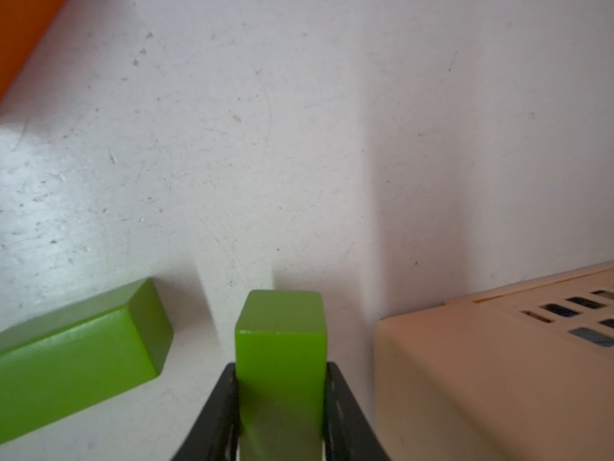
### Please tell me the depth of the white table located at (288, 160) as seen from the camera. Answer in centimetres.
12.2 cm

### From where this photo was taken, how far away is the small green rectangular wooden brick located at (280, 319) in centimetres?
8.7 cm

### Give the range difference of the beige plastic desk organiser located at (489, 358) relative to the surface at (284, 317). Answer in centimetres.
2.4 cm

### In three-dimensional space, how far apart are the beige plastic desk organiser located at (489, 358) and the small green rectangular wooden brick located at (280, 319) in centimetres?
9.0 cm

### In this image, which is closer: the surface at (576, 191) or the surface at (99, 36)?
the surface at (99, 36)

